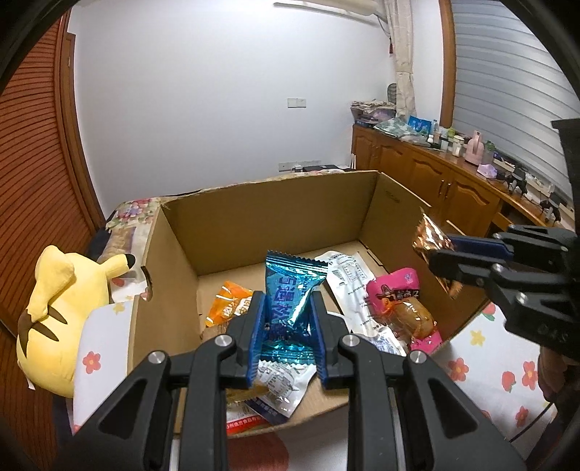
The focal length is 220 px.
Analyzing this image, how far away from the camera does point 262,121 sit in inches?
65.97

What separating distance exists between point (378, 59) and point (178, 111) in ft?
6.284

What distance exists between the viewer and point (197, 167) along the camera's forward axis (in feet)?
5.670

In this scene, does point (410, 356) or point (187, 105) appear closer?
point (410, 356)

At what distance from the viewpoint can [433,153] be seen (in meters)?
1.175

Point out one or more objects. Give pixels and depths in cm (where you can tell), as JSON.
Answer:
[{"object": "gold packet", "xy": [429, 240], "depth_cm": 12.0}, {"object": "orange packet", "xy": [228, 306], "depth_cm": 24.4}, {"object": "pink-wrapped bun", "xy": [402, 300], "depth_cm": 22.4}, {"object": "yellow plush toy", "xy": [61, 308]}, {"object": "open cardboard box", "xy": [275, 221], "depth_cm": 29.0}, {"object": "white packet", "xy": [344, 275], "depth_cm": 28.2}]

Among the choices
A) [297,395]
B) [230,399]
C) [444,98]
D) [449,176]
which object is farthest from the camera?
[444,98]

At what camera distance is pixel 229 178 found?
1.896 meters

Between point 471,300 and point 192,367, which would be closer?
point 192,367

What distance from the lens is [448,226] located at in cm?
20.0

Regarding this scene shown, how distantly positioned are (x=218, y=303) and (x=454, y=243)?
0.803ft

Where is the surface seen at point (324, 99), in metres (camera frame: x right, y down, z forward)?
(0.326, -1.262, 1.696)

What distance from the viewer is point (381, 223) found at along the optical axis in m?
0.307

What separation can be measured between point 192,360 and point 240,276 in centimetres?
23.9

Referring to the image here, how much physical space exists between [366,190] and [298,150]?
180.2 cm

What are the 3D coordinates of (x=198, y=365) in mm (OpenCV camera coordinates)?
(-31, 42, 63)

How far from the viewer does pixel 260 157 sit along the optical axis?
187.0 centimetres

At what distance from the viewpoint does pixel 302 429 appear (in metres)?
0.151
